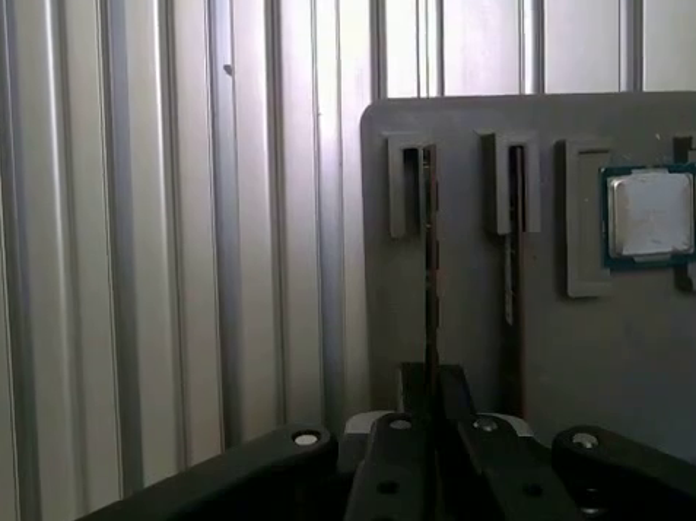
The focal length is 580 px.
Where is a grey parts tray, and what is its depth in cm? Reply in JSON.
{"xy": [666, 356], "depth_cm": 22.3}
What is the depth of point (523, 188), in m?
0.20
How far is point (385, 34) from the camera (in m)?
0.22
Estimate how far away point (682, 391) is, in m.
0.22
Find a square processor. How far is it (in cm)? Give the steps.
Location: (648, 203)
Edges: (649, 167), (651, 266)
Size in pixels = √((651 - 649)² + (266 - 167)²) = 99 px
Actual size ≈ 3.6 cm
Distance = focal length · actual size / size in pixels = 580 · 3.6 / 99 = 21.1 cm
